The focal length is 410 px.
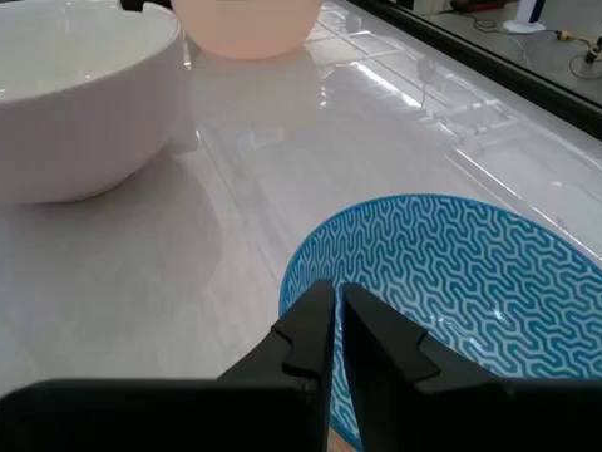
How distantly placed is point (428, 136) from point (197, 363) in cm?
22.9

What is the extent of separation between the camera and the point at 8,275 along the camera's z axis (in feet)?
0.655

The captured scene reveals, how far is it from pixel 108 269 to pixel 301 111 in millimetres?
197

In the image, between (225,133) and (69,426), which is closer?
(69,426)

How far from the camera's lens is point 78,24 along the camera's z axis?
30.2 cm

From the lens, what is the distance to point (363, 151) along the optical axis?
0.934ft

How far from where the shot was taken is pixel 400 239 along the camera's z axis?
0.645ft

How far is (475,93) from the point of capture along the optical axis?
0.363 meters

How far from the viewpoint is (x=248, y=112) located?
0.330 meters

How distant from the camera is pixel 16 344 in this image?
0.174 m

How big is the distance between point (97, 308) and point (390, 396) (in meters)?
0.164

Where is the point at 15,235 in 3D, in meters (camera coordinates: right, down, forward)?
(-0.159, 0.005, 0.222)

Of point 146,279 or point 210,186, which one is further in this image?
point 210,186

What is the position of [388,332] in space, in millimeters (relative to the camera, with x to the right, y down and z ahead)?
(16, 19, 74)

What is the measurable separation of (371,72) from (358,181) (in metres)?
0.186

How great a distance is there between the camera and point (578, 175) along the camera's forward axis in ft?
0.888

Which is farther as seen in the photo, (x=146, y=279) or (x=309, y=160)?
(x=309, y=160)

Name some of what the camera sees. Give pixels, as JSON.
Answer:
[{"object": "cream-white bowl", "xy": [21, 101]}]
